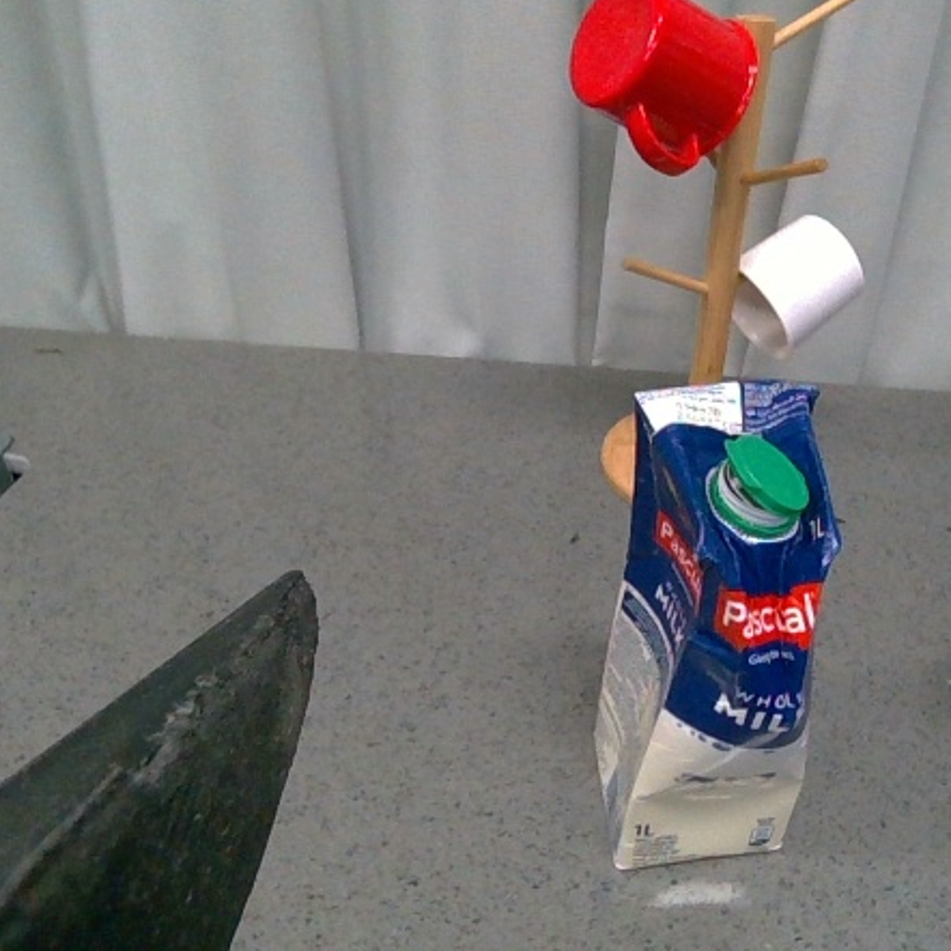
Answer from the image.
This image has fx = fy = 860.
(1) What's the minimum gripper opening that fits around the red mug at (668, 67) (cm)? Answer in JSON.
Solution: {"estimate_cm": 6.5}
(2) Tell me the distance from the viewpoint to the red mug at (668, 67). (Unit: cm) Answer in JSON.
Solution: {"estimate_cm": 40.1}
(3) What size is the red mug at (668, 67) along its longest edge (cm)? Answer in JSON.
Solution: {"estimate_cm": 9.2}
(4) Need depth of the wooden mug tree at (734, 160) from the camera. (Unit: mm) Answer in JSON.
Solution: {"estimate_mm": 472}
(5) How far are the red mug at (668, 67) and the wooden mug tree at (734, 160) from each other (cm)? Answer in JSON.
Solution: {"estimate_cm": 8.5}
